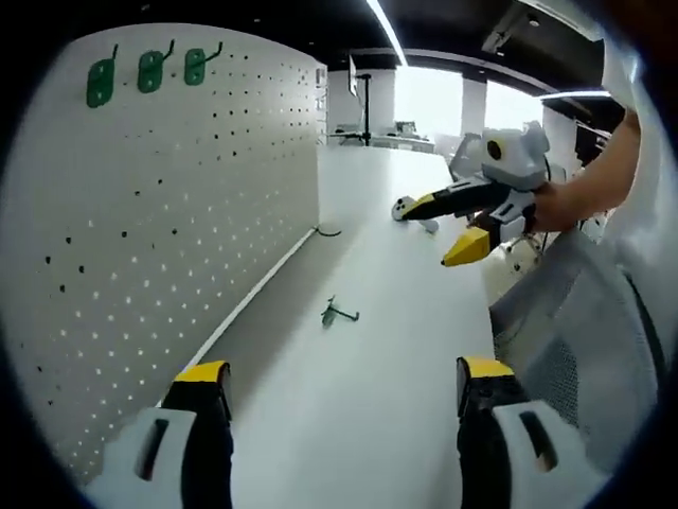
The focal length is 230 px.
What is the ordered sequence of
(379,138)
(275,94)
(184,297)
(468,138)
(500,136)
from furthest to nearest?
(379,138) → (468,138) → (275,94) → (184,297) → (500,136)

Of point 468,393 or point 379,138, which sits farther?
point 379,138

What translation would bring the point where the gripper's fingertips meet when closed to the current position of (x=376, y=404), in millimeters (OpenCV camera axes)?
(38, 98, 68)

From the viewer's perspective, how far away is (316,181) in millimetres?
441

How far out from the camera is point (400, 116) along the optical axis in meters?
4.352

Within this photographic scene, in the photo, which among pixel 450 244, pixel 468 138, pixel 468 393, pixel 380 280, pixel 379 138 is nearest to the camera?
pixel 468 393

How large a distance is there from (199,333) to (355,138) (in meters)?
2.142

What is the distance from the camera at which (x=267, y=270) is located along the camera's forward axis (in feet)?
1.146

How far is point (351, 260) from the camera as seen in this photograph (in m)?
0.397

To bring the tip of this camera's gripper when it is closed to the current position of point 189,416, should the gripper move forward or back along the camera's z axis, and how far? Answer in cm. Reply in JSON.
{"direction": "back", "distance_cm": 7.5}

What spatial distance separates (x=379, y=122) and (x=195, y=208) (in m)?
5.450

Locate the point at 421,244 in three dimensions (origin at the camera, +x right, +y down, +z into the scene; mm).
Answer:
(162, -30, 441)

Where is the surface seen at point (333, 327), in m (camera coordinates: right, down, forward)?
(-0.011, 0.087, 0.279)

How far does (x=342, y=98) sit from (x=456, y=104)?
272.8 centimetres

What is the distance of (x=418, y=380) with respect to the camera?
21.2 centimetres

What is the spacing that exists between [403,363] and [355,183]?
673 millimetres

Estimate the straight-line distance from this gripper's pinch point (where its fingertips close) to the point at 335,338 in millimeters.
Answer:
147

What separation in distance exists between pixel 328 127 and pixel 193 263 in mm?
5276

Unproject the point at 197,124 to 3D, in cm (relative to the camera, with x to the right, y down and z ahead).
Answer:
(-14.4, -13.4, 15.9)

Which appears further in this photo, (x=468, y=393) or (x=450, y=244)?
(x=450, y=244)

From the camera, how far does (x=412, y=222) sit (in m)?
0.527

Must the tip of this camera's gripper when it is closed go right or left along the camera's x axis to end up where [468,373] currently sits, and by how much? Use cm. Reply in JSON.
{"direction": "right", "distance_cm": 6.1}

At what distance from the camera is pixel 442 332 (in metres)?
0.264

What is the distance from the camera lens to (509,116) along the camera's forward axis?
3428 millimetres

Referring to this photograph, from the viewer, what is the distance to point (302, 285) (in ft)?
1.124

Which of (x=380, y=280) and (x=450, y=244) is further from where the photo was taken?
(x=450, y=244)

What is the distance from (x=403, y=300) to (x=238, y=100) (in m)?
0.347
